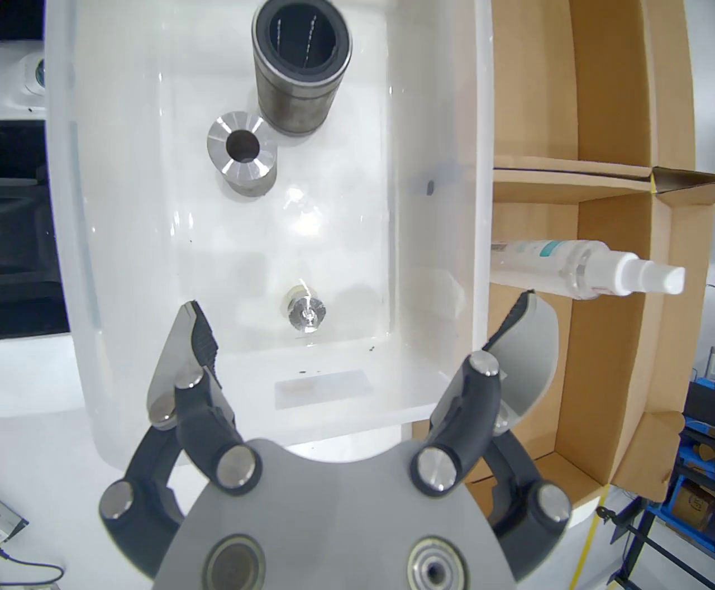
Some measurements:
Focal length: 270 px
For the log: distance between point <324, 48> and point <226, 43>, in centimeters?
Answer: 9.2
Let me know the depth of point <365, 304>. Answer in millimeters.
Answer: 230
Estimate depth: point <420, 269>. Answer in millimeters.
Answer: 195
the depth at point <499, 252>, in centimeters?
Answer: 22.4
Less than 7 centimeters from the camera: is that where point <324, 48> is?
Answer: No
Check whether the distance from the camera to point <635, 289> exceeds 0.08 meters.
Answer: Yes
